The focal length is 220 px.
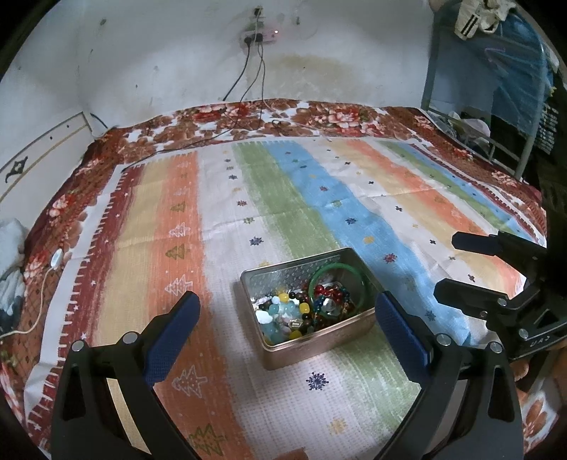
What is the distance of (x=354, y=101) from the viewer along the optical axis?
109.1 centimetres

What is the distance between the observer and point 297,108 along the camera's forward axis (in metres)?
0.946

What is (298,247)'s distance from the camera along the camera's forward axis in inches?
13.99

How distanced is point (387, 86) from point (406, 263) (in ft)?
4.299

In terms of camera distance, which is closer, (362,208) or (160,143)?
(362,208)

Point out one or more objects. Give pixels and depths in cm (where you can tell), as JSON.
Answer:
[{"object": "open metal tin", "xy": [319, 349], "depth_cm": 20.5}, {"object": "green bangle", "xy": [337, 271]}, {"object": "jewelry", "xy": [305, 311], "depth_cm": 25.0}, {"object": "striped cloth", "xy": [227, 198], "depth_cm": 45.0}]

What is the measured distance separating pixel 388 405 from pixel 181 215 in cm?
46.2

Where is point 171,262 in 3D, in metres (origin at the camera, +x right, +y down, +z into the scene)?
(-0.182, 0.045, 0.307)

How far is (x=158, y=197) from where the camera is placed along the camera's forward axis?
1.461 feet

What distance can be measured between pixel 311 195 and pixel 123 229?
41.5 centimetres

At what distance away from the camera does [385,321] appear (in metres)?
0.095

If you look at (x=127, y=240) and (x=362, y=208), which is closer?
(x=127, y=240)

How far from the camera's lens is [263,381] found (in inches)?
7.50

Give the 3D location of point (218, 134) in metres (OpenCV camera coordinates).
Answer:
(-0.269, -0.391, 0.763)

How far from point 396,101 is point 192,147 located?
129.3cm

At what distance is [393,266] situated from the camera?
12.52 inches

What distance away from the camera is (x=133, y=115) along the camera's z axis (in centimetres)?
80.6

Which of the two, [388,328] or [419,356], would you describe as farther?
[388,328]
